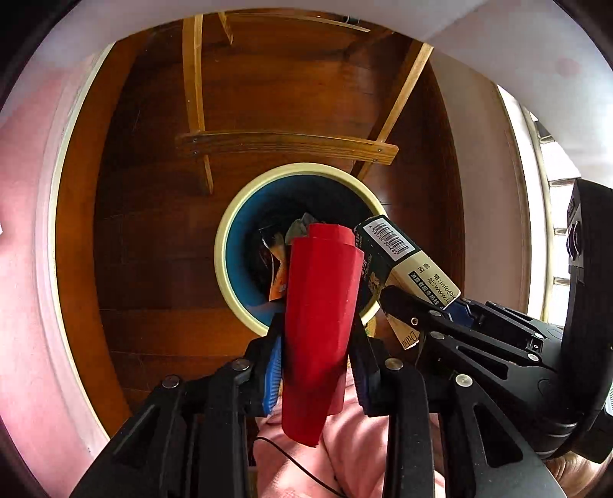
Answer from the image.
[INFO] camera range to the surface at column 191, row 255 (cm): 52
[INFO] camera range to the surface at column 295, row 344 (cm): 9
[INFO] camera range to the surface at column 159, row 268 (cm): 50
[INFO] camera range to the surface at column 187, row 327 (cm): 52
[INFO] camera range to the surface at column 337, row 272 (cm): 9
